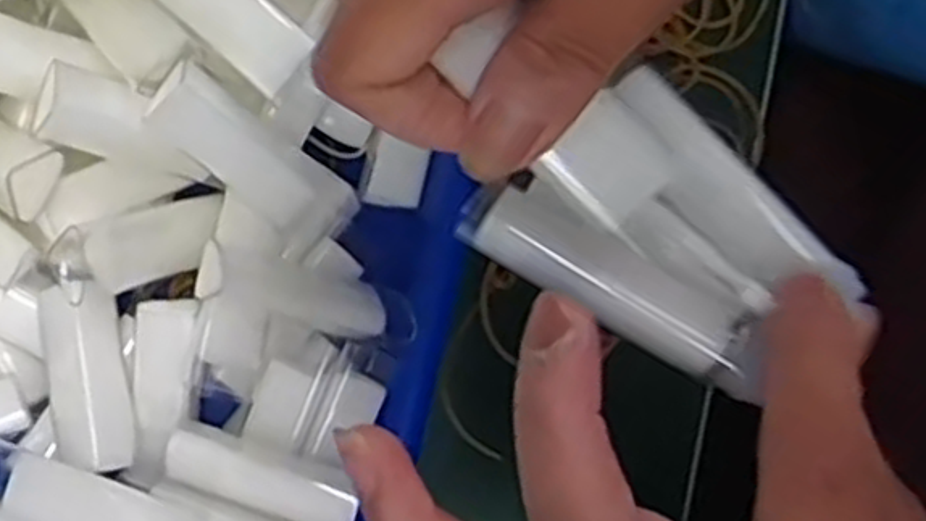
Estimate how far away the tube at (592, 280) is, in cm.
22.4
